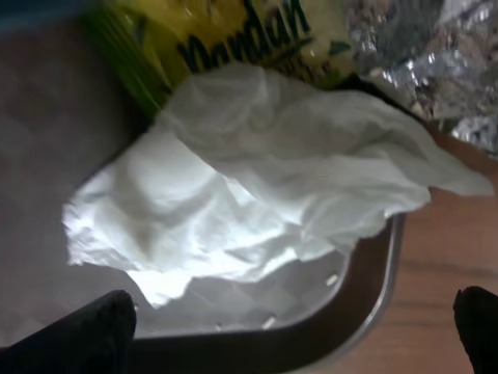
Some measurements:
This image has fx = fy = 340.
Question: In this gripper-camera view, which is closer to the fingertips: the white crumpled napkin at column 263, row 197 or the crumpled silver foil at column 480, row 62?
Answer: the white crumpled napkin

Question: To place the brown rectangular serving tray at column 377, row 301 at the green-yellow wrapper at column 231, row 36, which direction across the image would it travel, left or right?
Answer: left

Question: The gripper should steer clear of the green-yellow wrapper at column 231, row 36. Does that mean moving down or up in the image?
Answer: down

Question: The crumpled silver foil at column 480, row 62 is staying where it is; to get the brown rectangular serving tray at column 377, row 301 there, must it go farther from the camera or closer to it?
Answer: closer

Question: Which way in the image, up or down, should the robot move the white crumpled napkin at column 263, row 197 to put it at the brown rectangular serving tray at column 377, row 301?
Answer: down

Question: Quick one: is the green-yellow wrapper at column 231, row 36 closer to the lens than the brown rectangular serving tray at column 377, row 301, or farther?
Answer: closer

